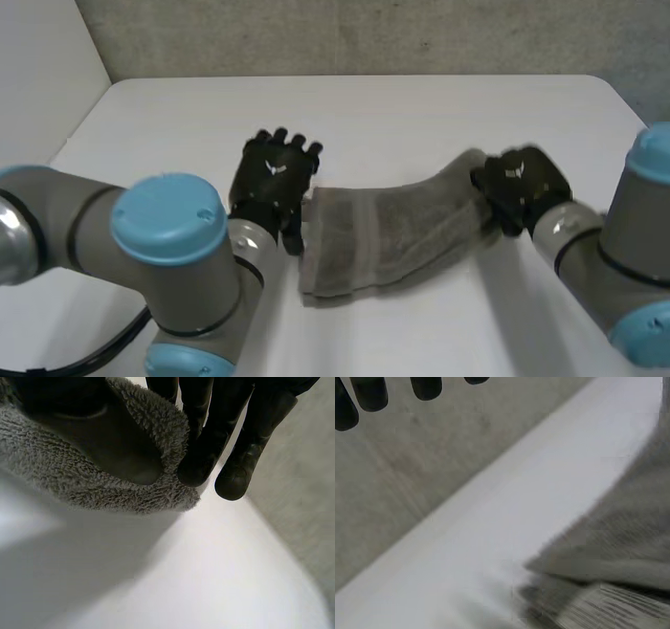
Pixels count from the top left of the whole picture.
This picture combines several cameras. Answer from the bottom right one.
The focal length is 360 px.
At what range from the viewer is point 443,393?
673 millimetres

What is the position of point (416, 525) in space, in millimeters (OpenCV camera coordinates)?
(-160, 42, 656)

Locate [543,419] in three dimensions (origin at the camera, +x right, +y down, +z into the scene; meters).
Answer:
(0.085, -0.176, 0.774)

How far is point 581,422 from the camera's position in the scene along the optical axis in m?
0.604

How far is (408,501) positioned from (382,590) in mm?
216

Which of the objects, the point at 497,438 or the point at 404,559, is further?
the point at 497,438

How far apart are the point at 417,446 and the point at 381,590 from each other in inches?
11.26

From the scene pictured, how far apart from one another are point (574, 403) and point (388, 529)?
445mm

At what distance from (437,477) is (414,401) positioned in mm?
143

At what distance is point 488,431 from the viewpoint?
0.718 m

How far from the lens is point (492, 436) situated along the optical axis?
2.374 feet

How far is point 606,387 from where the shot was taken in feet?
2.281

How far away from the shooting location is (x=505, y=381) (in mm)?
731

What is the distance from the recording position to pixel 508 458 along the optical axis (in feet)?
2.217

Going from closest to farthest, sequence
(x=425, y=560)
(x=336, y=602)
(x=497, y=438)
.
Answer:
(x=425, y=560)
(x=336, y=602)
(x=497, y=438)

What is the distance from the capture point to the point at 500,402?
72.8cm

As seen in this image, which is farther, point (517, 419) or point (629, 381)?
point (517, 419)
